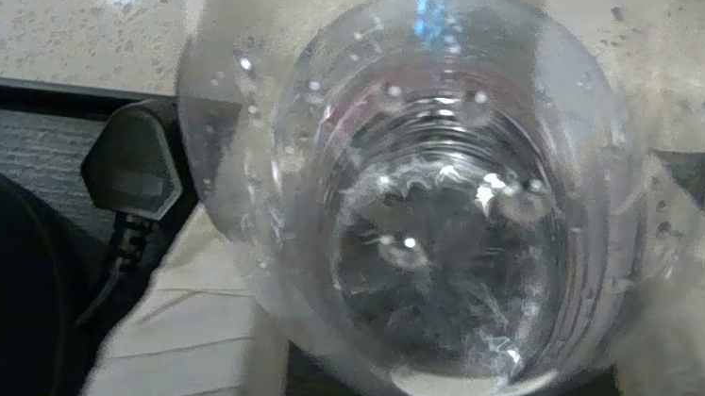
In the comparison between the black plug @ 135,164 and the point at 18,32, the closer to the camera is the black plug @ 135,164.
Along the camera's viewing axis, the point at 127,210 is 19 cm out.
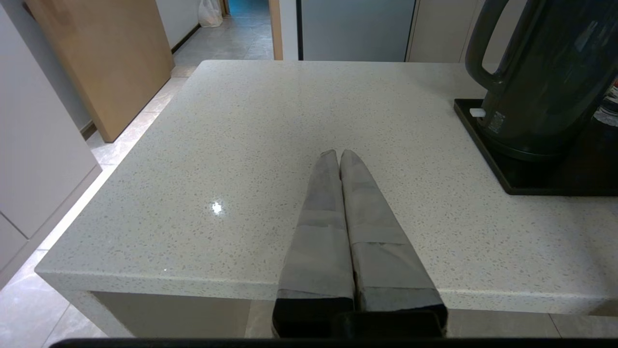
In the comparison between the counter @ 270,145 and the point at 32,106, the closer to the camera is the counter @ 270,145.
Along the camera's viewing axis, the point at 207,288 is 34 cm out.
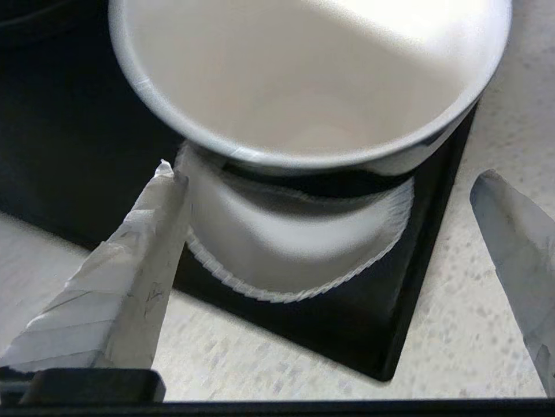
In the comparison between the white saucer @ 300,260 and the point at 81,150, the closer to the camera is the white saucer @ 300,260.
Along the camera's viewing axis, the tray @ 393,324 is 14 cm out.
